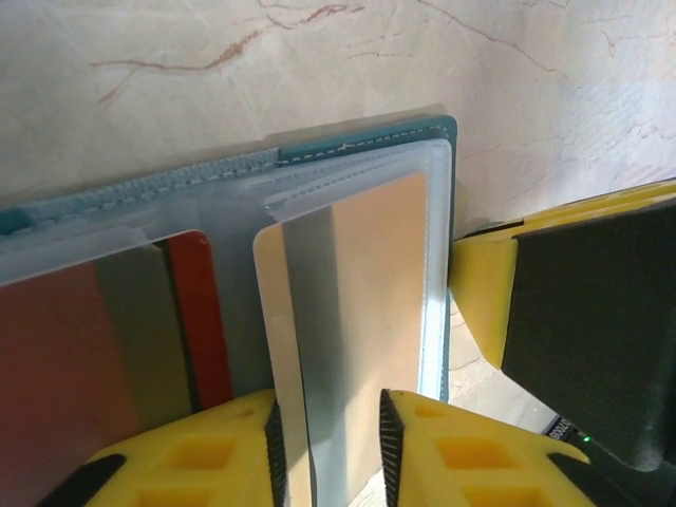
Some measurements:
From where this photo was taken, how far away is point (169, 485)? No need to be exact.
6 cm
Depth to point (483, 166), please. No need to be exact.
14 cm
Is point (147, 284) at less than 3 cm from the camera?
No
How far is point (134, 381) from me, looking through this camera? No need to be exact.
7 cm
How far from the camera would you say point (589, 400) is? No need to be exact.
9 cm
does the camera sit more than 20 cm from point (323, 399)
No
